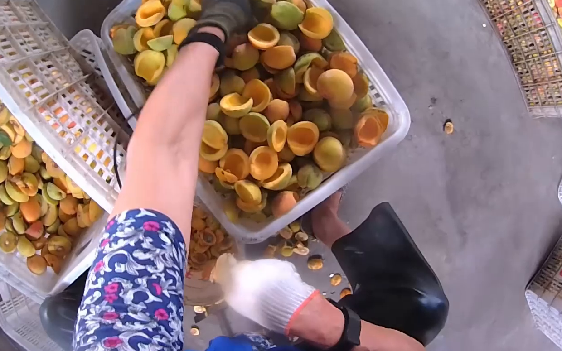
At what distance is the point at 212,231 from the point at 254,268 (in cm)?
35.8

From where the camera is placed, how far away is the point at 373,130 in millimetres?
450

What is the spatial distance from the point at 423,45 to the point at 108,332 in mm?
868

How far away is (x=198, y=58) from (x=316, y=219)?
18.91 inches

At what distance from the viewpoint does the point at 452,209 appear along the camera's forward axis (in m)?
0.75

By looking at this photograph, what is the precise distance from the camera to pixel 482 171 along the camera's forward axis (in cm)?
71.2

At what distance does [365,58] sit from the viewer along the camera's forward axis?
16.05 inches

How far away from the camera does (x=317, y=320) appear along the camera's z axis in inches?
10.84

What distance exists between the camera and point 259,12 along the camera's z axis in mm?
428

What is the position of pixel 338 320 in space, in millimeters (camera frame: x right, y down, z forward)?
(66, 166, 283)

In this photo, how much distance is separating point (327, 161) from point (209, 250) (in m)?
0.39

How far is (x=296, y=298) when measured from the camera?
285mm

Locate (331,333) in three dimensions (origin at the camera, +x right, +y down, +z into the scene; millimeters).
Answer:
(58, 177, 272)

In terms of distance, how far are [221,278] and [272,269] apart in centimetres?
6.9

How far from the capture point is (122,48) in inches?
16.58

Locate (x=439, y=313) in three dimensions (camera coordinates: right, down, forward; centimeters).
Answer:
(22.9, 20.4, 31.9)

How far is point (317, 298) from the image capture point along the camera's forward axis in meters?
0.29
